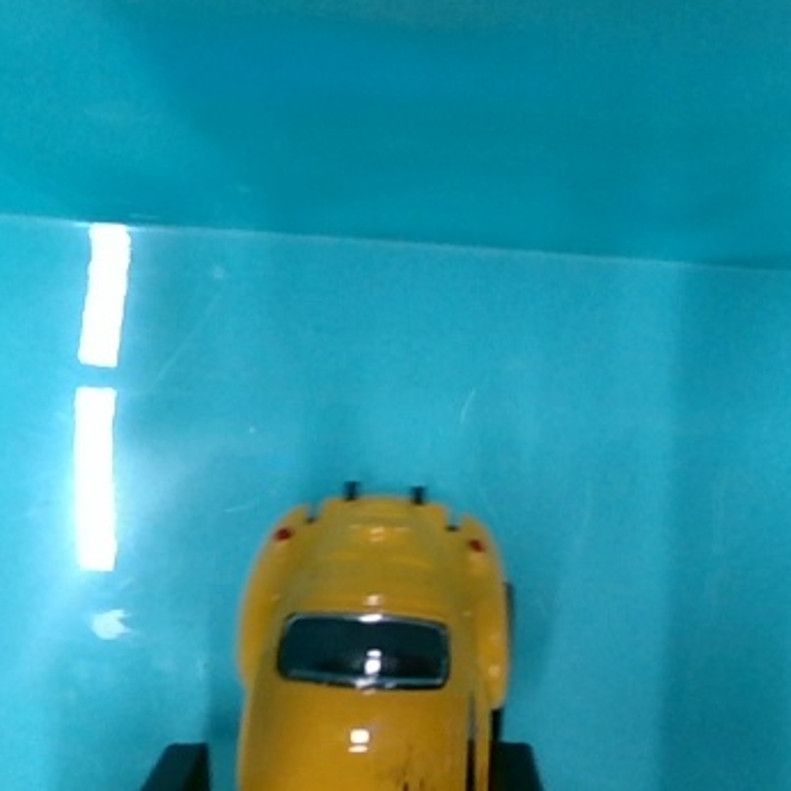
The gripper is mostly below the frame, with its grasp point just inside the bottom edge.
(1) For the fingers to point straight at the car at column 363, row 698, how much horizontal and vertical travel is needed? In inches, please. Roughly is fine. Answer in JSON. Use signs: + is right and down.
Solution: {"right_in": 0, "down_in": -1}
